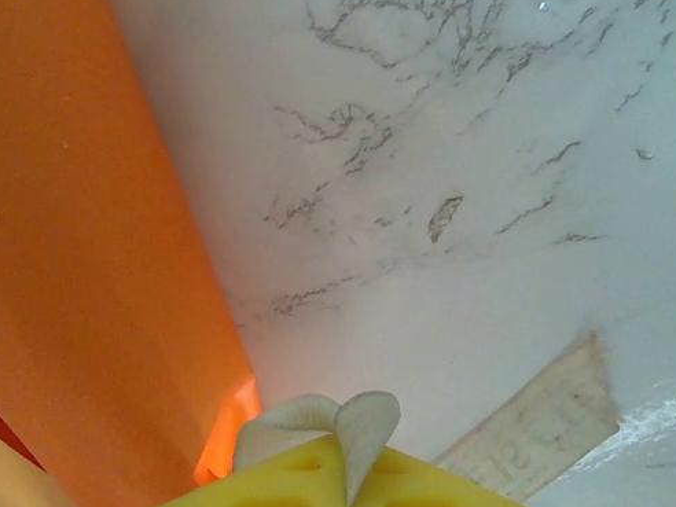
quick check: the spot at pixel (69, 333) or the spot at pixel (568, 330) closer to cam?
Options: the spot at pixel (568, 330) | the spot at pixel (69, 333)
the spot at pixel (69, 333)
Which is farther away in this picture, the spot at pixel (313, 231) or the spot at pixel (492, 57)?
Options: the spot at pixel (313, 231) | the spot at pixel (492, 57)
the spot at pixel (313, 231)
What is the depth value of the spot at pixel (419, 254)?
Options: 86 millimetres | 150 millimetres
150 millimetres
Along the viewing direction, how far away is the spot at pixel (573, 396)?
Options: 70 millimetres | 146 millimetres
146 millimetres
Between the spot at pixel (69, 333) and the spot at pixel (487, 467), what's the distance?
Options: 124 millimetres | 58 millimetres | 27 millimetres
124 millimetres
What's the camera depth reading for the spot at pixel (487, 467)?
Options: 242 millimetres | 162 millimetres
162 millimetres
